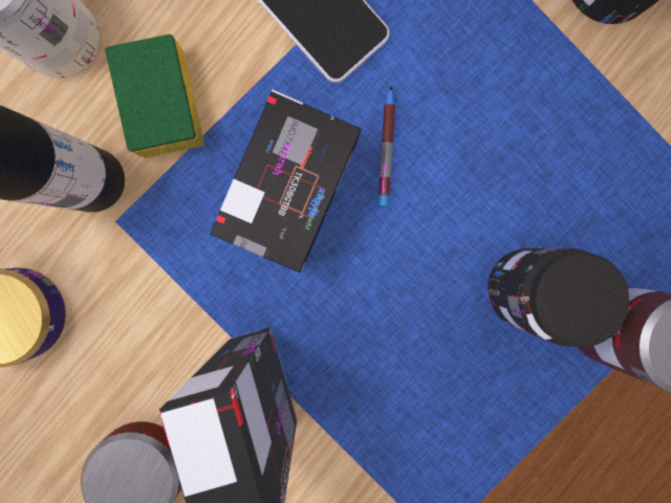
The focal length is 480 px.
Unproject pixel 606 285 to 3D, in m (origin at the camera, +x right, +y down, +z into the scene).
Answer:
(0.199, 0.025, 0.349)

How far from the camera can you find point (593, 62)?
45.2cm

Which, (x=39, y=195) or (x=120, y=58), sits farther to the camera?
(x=120, y=58)

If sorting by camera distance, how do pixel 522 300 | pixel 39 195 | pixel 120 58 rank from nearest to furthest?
pixel 39 195 → pixel 522 300 → pixel 120 58

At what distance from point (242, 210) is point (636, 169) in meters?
0.372

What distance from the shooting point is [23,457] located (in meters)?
0.442

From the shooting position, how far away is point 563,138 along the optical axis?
45.1cm

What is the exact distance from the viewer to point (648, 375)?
348 millimetres

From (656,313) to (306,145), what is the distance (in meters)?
0.291

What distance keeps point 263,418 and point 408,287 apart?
196 millimetres

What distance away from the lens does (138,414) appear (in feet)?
1.459

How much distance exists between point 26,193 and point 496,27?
0.418 meters

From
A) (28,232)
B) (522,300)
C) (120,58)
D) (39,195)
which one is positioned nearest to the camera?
(39,195)

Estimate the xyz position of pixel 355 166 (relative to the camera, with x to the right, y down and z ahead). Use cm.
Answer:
(1.9, -8.0, 44.6)

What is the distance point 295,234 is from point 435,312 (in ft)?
0.528

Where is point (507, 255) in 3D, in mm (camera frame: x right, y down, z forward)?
(159, 3, 438)

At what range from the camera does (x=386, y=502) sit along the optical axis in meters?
0.452

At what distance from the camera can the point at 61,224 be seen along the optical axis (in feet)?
1.446

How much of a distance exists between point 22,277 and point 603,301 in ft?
1.541

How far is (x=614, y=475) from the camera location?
121.2 cm

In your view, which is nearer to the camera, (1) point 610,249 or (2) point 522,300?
(2) point 522,300

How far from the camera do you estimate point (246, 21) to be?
1.452 ft
